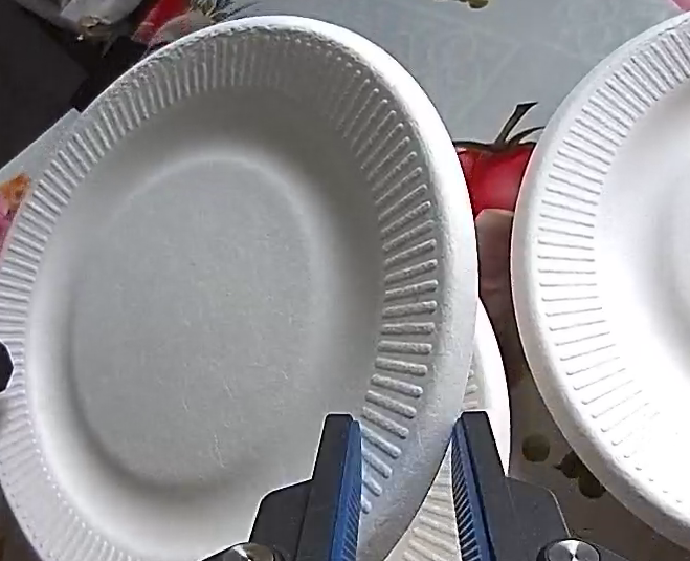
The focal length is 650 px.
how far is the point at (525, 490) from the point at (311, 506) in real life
I'd say 3.3 cm.

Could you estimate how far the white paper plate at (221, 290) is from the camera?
About 16.5 cm from the camera.

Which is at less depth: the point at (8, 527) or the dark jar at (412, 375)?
There isn't a dark jar in this view.

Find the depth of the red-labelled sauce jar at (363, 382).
I don't see a red-labelled sauce jar.

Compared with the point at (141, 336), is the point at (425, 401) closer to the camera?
yes

